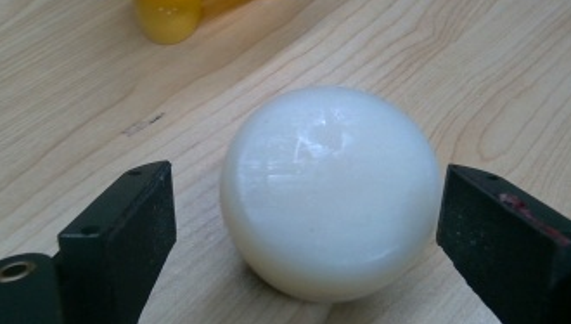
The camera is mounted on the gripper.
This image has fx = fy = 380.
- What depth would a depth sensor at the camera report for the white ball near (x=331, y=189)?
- It's about 0.102 m away.
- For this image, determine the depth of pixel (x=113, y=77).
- Depth: 0.168 m.
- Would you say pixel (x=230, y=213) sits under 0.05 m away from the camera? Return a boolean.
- False
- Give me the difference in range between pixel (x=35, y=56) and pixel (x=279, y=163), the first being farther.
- Just about 0.069 m.
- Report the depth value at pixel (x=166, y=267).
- Around 0.127 m.
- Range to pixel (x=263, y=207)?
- Around 0.100 m.
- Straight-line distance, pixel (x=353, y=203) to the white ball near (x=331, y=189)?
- It's about 0.007 m.
